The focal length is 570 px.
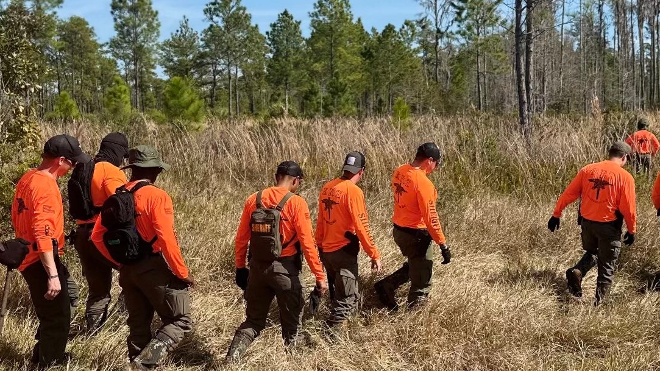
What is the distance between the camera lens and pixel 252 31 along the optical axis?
127ft

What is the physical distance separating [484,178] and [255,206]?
581 centimetres

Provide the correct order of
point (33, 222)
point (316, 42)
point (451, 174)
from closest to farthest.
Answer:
point (33, 222)
point (451, 174)
point (316, 42)

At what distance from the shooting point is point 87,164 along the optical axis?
4.68m

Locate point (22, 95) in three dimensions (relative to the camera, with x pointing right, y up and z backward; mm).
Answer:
(-3483, 1014, -6758)

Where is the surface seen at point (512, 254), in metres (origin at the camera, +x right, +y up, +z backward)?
(2.19, -0.83, -6.68)

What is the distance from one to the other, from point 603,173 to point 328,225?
275cm

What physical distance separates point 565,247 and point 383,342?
357 cm

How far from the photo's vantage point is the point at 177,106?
2170cm

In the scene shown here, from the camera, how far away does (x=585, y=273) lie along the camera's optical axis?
5.67m

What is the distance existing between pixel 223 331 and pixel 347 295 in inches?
43.3

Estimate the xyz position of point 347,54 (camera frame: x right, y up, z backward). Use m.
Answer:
(1.07, 7.98, -34.96)

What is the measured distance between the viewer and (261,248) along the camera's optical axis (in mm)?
4076

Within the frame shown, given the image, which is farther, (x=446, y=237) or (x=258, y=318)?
(x=446, y=237)

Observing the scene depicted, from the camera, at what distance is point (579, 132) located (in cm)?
1022

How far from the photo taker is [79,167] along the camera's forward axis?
4684mm

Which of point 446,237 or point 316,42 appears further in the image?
point 316,42

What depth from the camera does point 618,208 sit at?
534 centimetres

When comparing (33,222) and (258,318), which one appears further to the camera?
(258,318)

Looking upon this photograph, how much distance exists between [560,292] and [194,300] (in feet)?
11.9

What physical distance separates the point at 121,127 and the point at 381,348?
9904 mm

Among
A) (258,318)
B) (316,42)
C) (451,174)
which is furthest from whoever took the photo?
(316,42)

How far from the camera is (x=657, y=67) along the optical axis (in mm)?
35808
